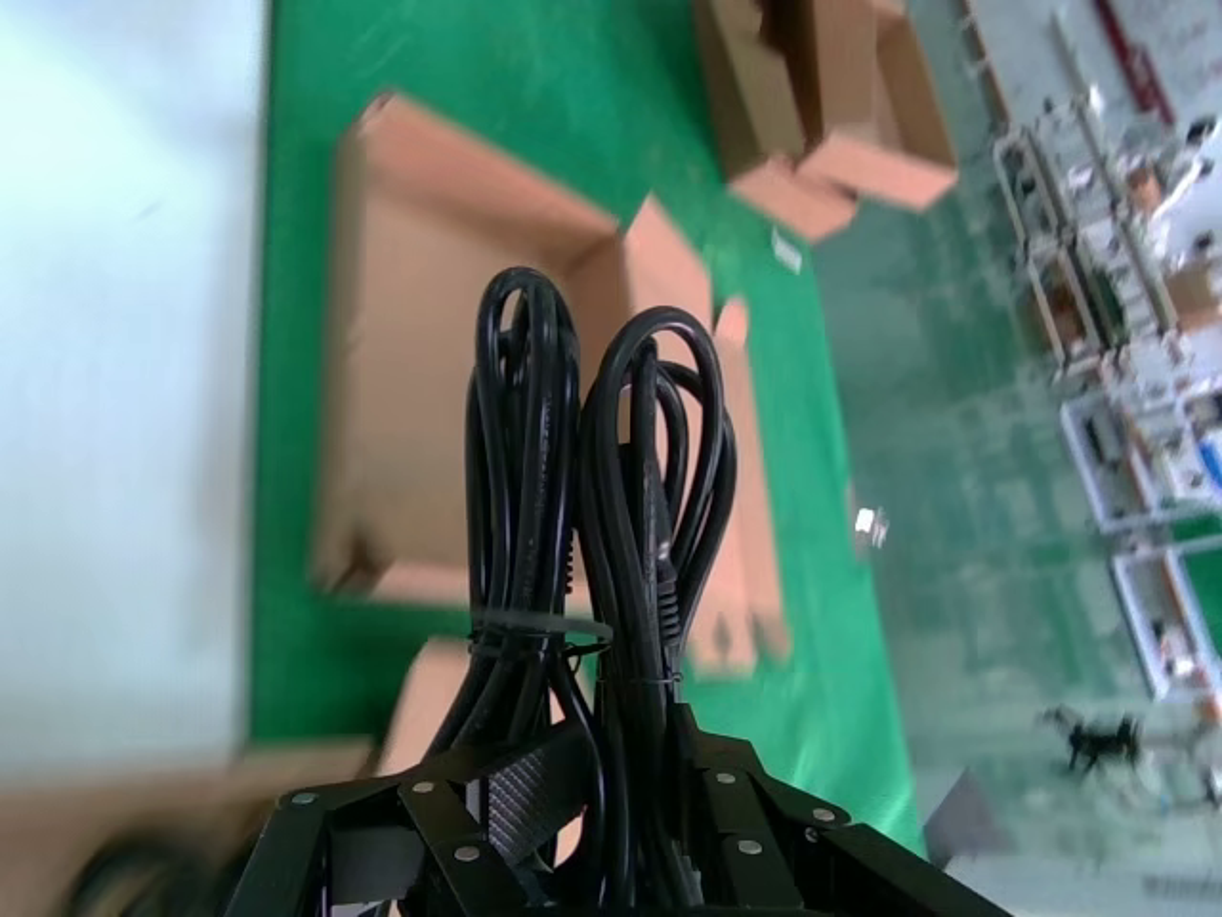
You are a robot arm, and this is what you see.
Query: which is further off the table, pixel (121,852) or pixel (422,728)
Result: Pixel (422,728)
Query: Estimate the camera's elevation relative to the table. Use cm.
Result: 32.4 centimetres
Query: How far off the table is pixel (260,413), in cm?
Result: 0.0 centimetres
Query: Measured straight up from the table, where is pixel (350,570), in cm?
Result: 4.1 centimetres
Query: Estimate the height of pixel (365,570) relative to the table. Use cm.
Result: 4.7 centimetres
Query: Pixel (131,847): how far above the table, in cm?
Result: 1.8 centimetres
